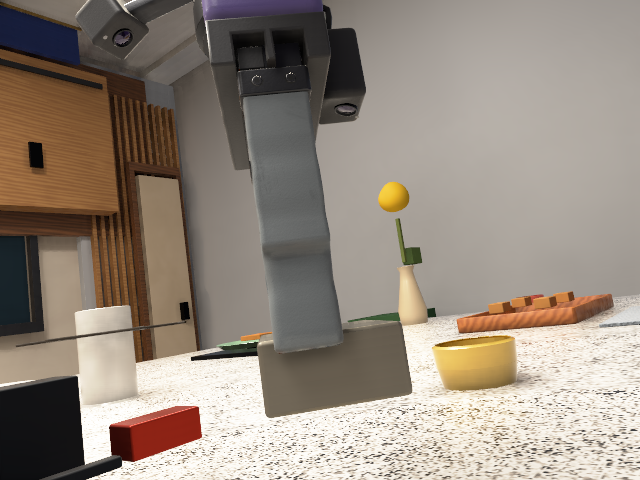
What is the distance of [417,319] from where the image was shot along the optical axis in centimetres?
211.8

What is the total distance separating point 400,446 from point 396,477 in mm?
74

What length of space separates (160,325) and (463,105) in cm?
241.7

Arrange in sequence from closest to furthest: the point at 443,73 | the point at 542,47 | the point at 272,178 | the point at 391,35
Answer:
the point at 272,178
the point at 542,47
the point at 443,73
the point at 391,35

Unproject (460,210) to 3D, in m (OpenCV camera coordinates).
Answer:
(0.802, -0.168, 2.970)

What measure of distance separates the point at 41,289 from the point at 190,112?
1915mm

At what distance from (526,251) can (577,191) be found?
0.389m

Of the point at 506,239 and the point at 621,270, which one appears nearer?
the point at 621,270

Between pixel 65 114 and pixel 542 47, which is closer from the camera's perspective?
pixel 542 47

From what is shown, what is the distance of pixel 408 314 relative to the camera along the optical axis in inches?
83.72

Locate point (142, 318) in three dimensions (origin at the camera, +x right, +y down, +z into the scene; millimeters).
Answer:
(-1339, 592, 3927)

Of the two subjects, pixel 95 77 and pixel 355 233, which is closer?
pixel 355 233

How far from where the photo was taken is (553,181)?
265.5cm

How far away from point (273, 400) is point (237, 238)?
4.017 meters

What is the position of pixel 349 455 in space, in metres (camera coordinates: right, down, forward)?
(0.024, 0.176, 0.425)

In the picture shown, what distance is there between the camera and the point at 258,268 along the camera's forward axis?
13.127ft

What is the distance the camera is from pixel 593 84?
2.543 meters

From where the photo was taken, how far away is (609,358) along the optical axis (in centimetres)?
69.7

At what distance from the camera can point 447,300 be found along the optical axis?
3015mm

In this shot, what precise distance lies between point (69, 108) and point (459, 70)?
8.763ft

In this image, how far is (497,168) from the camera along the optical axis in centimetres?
283.8

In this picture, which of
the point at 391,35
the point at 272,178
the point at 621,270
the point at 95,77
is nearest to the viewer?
the point at 272,178

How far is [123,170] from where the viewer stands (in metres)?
4.097
